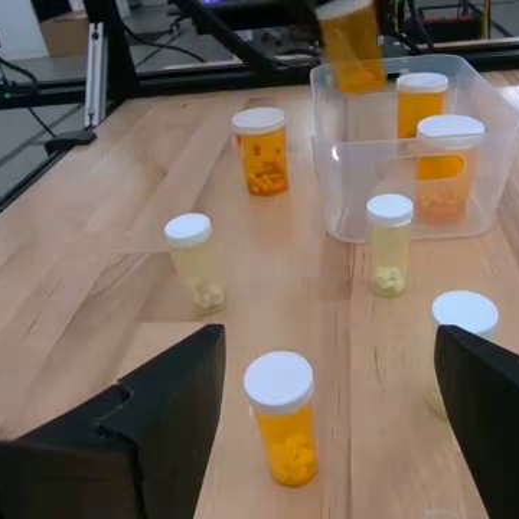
To line up with the gripper, the bottle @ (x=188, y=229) should be shifted sideways, as seen in the image, to the right.
direction to move the bottle to reach the white cap @ (x=277, y=375), left or right: right
In this shot, the vertical image direction of the white cap @ (x=277, y=375) with respect to the bottle is down.
Distance to the camera of the white cap @ (x=277, y=375), compared with the bottle: closer.
